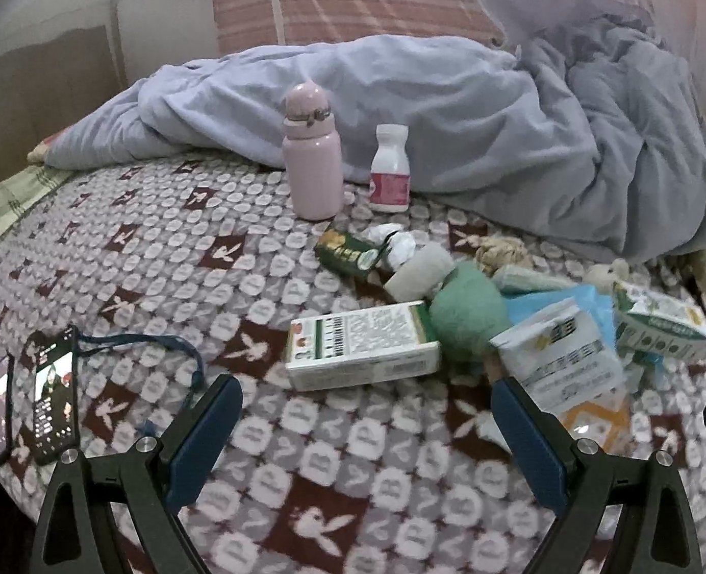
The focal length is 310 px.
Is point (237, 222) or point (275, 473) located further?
point (237, 222)

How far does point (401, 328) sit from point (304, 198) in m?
0.222

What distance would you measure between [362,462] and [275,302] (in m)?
0.164

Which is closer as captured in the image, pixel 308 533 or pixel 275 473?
pixel 308 533

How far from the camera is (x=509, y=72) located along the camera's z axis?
11.18 inches

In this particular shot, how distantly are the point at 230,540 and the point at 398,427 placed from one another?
138 millimetres

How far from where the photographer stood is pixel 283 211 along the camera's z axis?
40.1 centimetres

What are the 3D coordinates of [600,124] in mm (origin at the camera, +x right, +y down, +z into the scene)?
(292, -199, 251)

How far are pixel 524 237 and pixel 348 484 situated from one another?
0.336 metres

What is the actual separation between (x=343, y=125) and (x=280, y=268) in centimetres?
23.2

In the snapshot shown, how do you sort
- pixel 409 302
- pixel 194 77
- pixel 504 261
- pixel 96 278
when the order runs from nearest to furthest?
pixel 409 302
pixel 504 261
pixel 96 278
pixel 194 77

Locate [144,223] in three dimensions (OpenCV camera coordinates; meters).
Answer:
(-0.321, -0.098, 0.399)

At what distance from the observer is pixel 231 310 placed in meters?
0.278

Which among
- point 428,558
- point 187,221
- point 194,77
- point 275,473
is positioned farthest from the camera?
point 194,77

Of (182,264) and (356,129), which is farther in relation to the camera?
(356,129)

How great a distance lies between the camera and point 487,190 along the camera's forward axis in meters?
0.342

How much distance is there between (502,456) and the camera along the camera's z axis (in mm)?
177

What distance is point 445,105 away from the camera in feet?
1.036

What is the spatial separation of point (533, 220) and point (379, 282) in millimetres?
205

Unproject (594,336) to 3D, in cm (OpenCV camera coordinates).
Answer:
(16.0, 3.2, 16.2)

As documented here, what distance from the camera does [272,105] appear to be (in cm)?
44.8

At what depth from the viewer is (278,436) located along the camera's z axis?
19.1cm

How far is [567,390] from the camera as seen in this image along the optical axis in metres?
0.160
